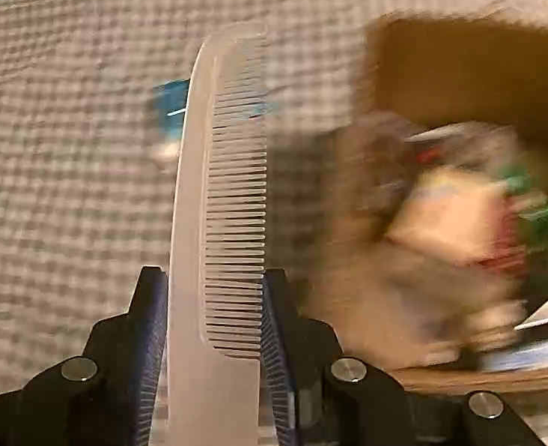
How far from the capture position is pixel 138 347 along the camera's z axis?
0.296 ft

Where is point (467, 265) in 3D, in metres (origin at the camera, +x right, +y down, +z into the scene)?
(0.111, 0.027, 0.249)

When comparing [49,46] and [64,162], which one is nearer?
[64,162]

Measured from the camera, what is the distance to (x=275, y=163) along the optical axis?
0.406 meters

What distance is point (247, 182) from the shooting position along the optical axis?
0.449 ft

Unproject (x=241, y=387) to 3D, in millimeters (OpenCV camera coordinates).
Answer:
(-8, 45, 120)

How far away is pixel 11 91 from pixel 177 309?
0.474 meters

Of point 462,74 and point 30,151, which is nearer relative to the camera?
point 462,74

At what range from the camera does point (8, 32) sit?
49.8 cm

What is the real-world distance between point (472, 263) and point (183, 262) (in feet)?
0.599

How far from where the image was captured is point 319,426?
77 millimetres

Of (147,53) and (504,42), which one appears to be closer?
(504,42)

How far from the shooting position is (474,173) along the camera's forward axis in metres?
0.312

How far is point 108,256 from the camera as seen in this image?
38.6 cm

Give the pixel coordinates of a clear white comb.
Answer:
(220,228)

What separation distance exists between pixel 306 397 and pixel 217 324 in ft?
0.164

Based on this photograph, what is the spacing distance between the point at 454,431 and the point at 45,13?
2.003 feet

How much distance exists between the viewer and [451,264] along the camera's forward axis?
0.252m
